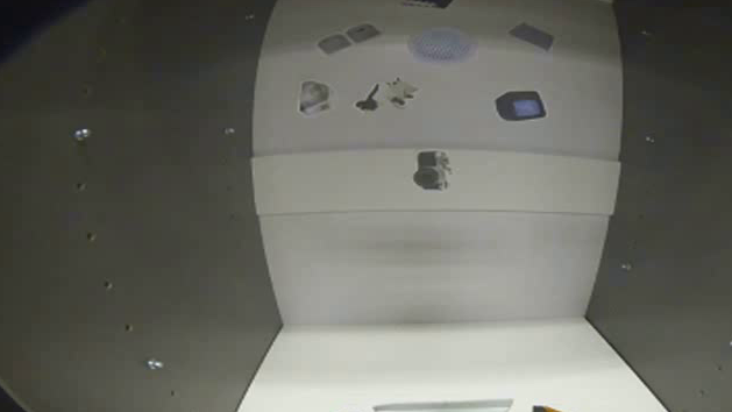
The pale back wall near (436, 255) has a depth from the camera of forty centimetres.
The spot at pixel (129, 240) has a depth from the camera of twenty centimetres.
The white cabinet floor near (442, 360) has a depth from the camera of thirty-five centimetres.
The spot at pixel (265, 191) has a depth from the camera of thirty-eight centimetres.
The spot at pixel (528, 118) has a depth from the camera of thirty-five centimetres.
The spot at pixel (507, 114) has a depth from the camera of thirty-five centimetres.
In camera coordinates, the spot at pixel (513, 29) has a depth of thirty-three centimetres.
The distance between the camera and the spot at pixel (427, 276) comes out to forty centimetres.
